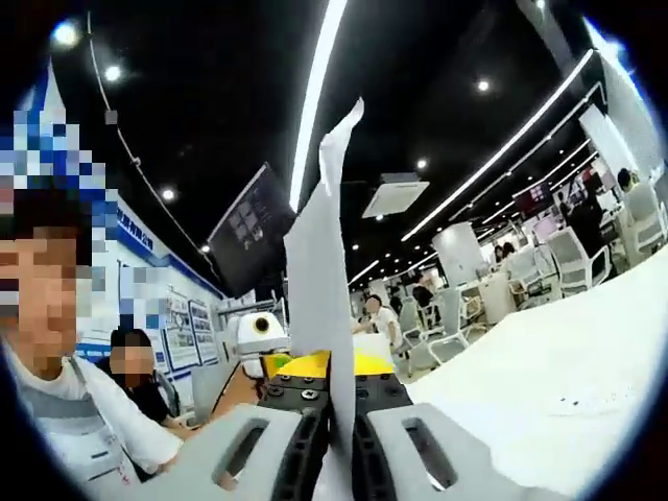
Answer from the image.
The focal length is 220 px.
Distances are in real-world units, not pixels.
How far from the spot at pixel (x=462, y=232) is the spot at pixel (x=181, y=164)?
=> Estimated: 651.2cm.
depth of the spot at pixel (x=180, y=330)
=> I'd say 240.4cm.
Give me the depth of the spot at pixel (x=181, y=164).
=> Estimated at 196.5cm.
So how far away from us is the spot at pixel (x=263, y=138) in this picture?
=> 210.0cm.
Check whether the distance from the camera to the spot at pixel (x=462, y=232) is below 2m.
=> no
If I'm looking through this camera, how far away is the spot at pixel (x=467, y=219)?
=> The spot at pixel (x=467, y=219) sits about 589.3cm away.
